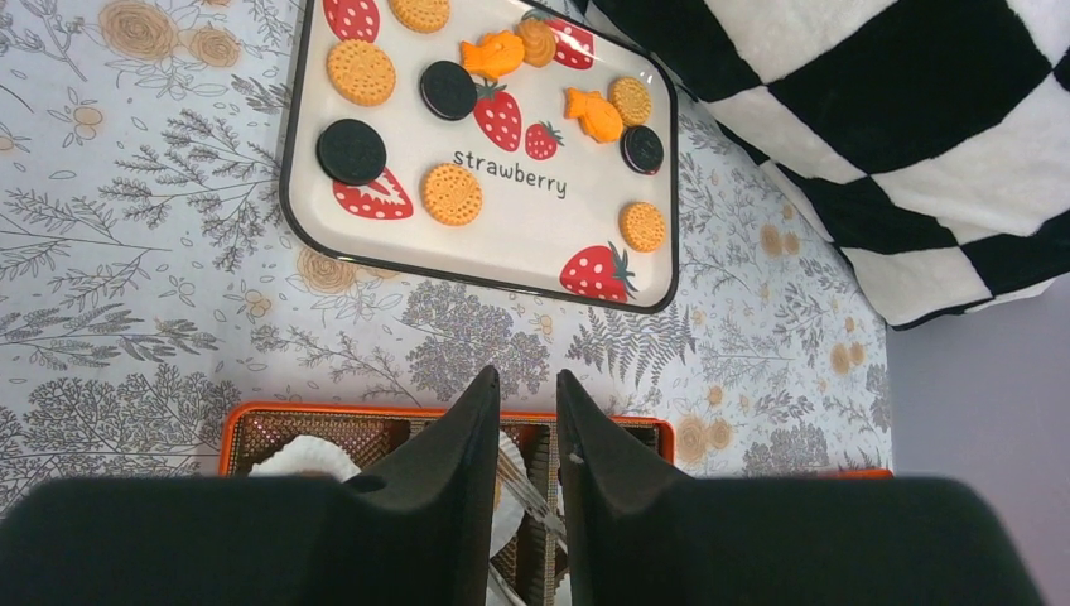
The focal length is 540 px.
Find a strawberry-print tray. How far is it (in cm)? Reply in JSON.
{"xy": [540, 245], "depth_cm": 46.3}
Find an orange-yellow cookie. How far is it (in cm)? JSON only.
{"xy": [362, 75], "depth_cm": 39.5}
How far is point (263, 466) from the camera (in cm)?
32.8
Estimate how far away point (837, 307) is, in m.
0.688
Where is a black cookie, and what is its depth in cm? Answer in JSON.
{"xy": [351, 150], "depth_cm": 37.9}
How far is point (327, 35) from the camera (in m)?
0.391
